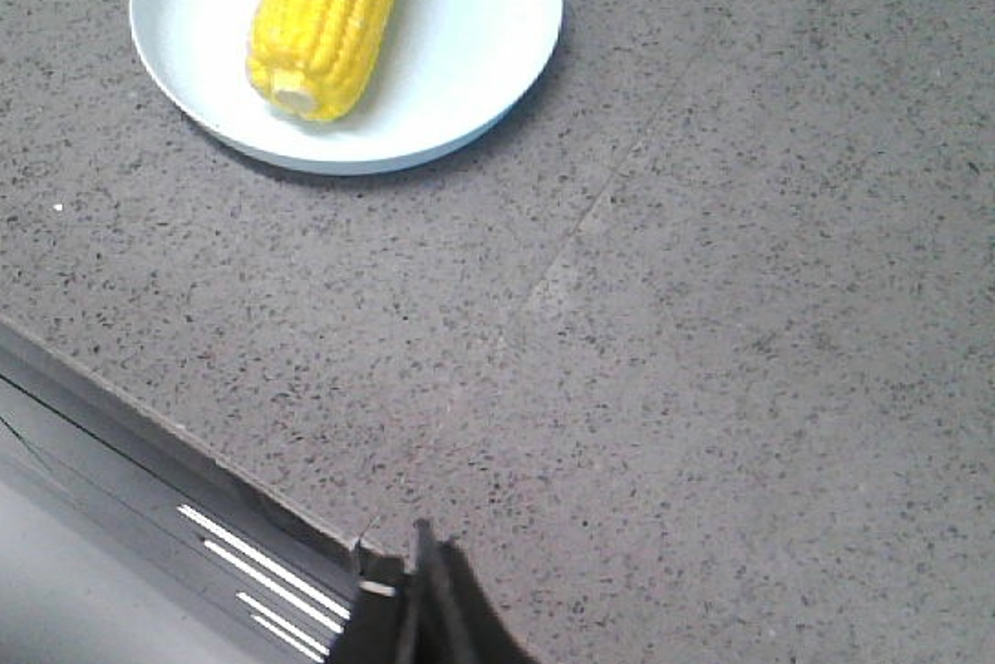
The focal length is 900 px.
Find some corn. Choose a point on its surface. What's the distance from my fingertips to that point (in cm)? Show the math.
Where the fingertips would meet: at (427, 622), depth ≈ 11.7 cm
Corn: at (319, 30), depth ≈ 34.7 cm
Ahead = object depth − fingertip depth = 34.7 − 11.7 = 23.0 cm
Right of the fingertips ≈ -3.6 cm
Down from the fingertips ≈ -16.4 cm
Distance = √(ahead² + right² + down²) = √(23.0² + (-3.6)² + (-16.4)²) = 28.5 cm
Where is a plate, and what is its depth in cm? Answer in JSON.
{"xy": [472, 30], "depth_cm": 40.5}
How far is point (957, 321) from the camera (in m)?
0.344
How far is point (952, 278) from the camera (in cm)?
35.3
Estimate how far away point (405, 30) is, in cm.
40.4
